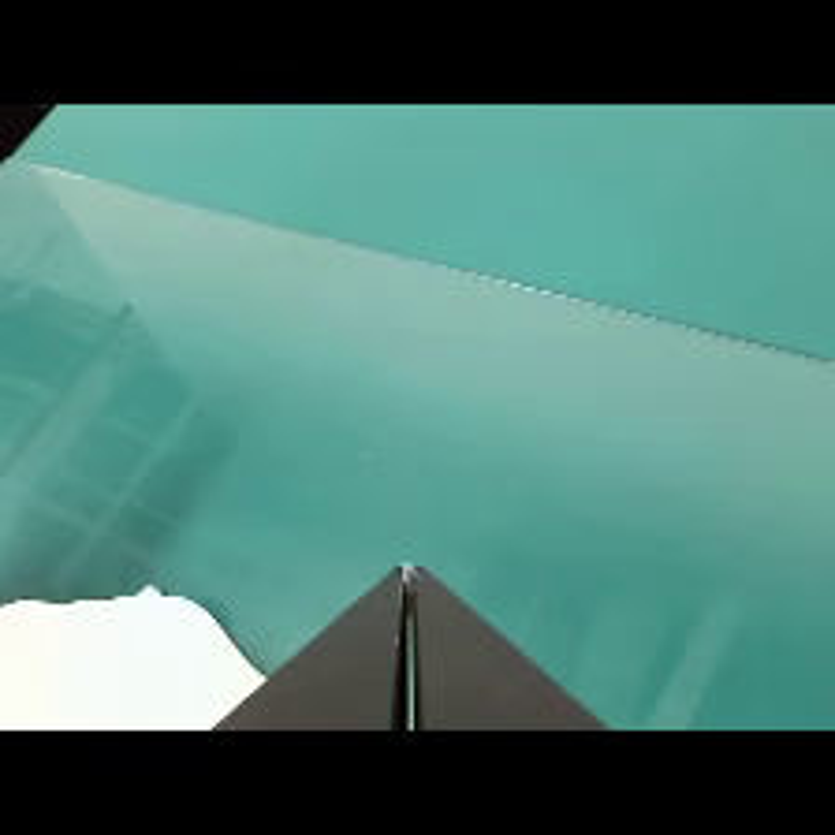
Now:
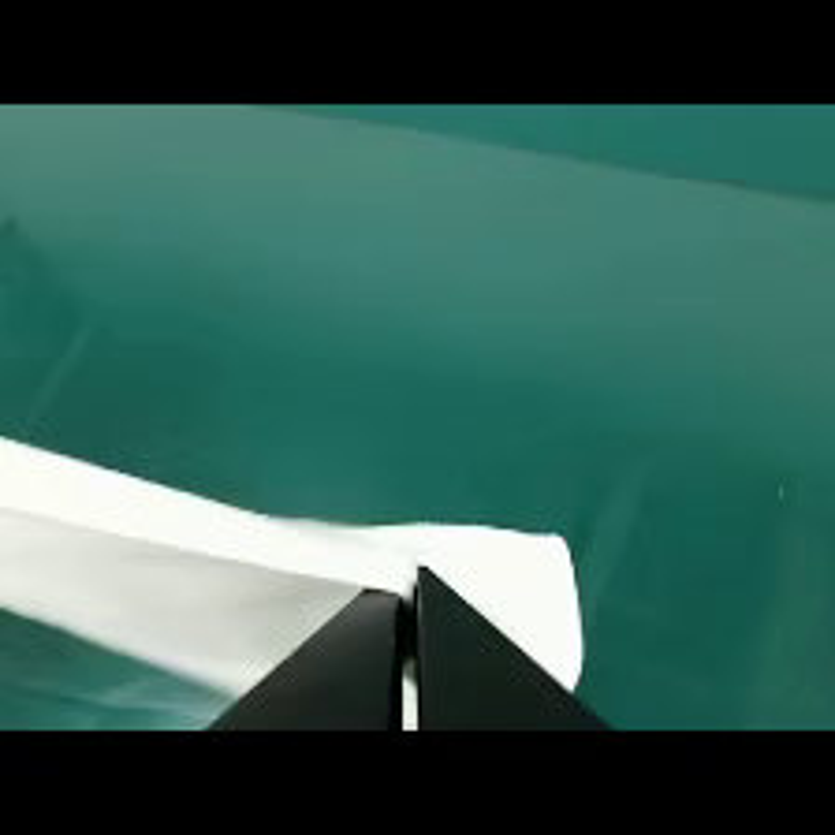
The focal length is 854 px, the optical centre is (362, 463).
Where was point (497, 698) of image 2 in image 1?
on the gripper
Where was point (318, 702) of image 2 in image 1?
on the gripper
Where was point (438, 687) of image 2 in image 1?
on the gripper
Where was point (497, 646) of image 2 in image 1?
on the gripper
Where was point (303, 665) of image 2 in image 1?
on the gripper
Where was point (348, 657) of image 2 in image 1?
on the gripper
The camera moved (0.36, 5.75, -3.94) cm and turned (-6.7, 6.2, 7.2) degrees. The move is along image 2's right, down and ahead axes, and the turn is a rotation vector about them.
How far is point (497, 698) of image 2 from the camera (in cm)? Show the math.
Same point in image 1: it moves with the camera, so can't triangulate
Depth ~ 11.0 cm
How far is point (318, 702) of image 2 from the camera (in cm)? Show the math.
Same point in image 1: it moves with the camera, so can't triangulate
Depth ~ 11.0 cm
